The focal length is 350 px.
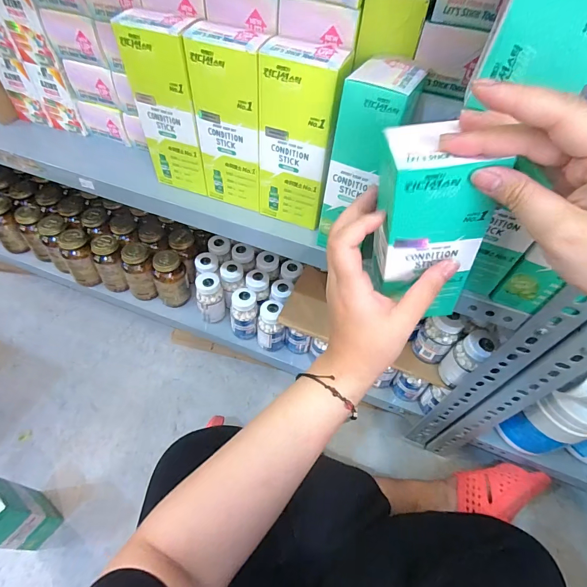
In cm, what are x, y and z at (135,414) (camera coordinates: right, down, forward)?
(-30.9, 23.7, 69.1)

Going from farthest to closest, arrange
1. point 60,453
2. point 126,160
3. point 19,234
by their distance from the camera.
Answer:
point 19,234, point 60,453, point 126,160

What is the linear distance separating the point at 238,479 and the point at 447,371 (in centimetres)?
35.1

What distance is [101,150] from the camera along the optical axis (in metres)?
0.521

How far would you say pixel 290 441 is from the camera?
287mm

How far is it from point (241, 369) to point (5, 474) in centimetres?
44.4

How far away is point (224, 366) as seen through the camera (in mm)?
761

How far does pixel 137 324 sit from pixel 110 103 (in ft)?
1.626

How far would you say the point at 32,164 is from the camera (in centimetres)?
47.5

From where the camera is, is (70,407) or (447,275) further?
(70,407)

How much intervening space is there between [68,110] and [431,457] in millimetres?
819

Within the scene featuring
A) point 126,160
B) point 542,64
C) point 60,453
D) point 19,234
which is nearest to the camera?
point 542,64

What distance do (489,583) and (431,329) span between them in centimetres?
29.9

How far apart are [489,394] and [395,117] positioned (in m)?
0.388

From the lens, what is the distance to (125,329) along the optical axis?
31.76 inches

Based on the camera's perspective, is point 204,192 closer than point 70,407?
Yes

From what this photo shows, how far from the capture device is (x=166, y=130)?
38.7 cm

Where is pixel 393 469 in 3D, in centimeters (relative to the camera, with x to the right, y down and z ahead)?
(18.9, 33.2, 67.0)

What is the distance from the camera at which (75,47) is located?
1.352ft

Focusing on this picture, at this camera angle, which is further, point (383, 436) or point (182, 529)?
point (383, 436)

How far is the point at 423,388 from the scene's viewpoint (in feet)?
1.901

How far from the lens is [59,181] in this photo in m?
0.486

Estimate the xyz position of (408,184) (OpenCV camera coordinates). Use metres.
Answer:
(0.074, -0.070, 0.227)
